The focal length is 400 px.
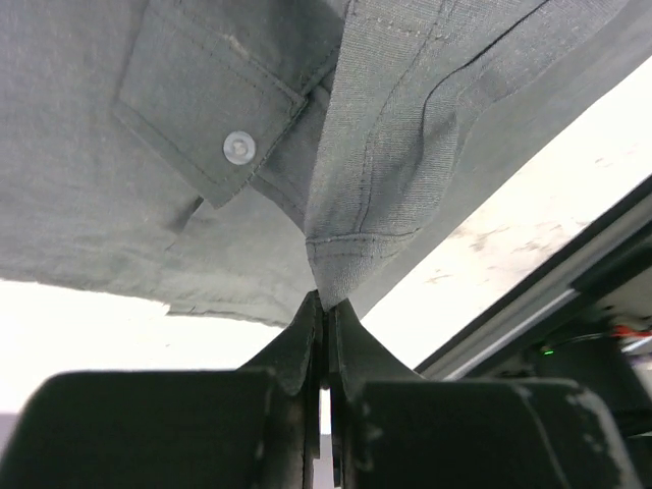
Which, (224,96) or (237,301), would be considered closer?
(224,96)

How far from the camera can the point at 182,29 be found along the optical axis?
0.13 metres

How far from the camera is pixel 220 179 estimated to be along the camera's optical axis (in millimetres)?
165

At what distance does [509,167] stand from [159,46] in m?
0.14

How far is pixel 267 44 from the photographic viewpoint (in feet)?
0.43

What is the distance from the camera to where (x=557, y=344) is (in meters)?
0.28

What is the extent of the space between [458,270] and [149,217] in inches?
6.79

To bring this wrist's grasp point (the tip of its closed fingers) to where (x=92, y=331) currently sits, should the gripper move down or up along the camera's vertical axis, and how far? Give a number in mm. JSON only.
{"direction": "down", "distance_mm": 38}

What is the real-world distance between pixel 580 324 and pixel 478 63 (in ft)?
0.72

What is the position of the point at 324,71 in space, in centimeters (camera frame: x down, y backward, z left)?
(-6.1, -13.8, 0.3)

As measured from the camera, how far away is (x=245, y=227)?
196 mm

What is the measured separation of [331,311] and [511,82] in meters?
0.10

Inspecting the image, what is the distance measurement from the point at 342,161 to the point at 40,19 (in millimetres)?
104

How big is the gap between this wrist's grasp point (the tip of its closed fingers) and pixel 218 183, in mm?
66

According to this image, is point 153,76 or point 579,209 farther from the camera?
point 579,209

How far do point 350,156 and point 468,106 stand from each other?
48 mm

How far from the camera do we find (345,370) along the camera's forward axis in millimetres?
75

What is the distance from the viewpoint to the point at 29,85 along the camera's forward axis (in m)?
0.14

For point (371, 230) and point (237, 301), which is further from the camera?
point (237, 301)

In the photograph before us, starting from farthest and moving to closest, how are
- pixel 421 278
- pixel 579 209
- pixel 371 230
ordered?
1. pixel 421 278
2. pixel 579 209
3. pixel 371 230

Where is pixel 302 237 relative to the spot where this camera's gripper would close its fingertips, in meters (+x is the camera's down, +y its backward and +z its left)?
(-0.023, -0.055, 0.013)

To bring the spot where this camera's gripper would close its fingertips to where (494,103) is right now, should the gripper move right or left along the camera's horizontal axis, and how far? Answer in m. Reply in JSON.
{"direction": "right", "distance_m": 0.060}

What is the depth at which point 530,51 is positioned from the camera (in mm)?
126

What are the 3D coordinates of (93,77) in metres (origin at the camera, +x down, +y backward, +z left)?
(-0.058, -0.137, 0.083)

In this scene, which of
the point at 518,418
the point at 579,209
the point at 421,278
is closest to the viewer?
the point at 518,418

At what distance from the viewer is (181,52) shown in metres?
0.13

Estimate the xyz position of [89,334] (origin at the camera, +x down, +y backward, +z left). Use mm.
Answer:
(59, -264, 162)
